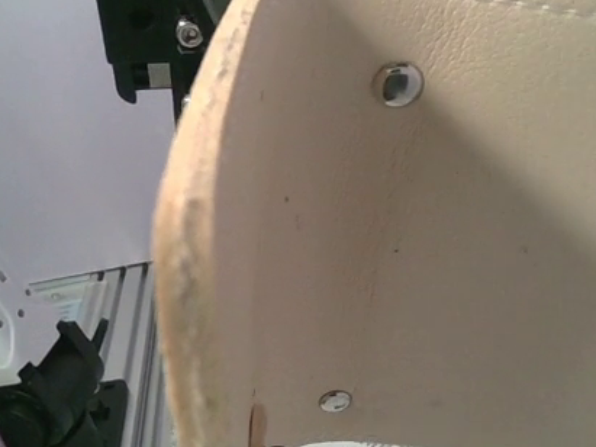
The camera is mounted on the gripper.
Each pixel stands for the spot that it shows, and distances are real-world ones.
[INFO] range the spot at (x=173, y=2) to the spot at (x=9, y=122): 58.7 cm.
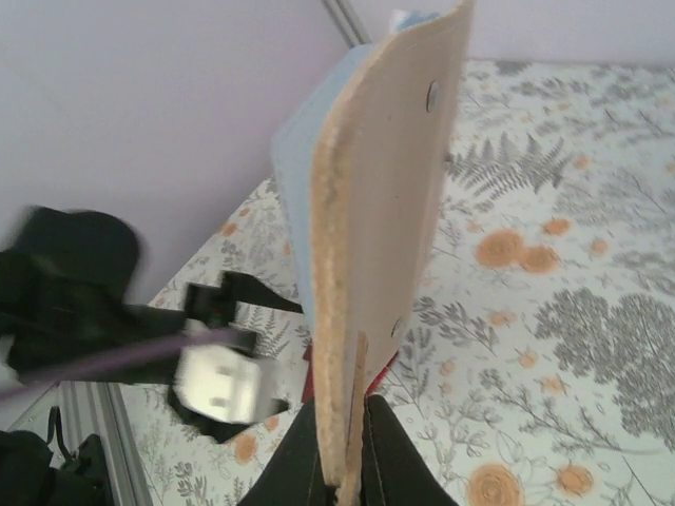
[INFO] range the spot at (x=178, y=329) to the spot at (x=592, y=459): 30.0 cm.
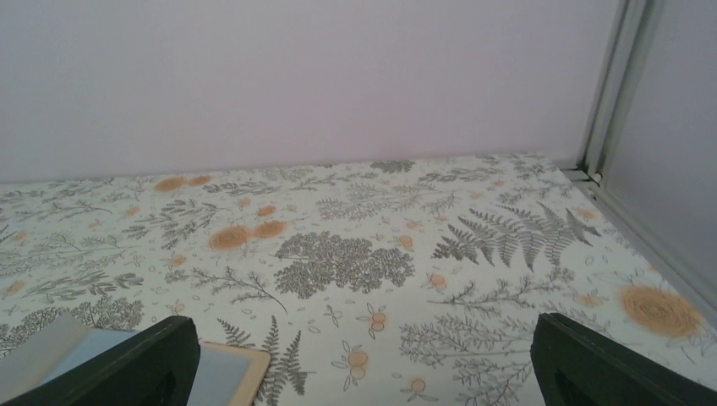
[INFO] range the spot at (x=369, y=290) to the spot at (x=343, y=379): 7.8 cm.
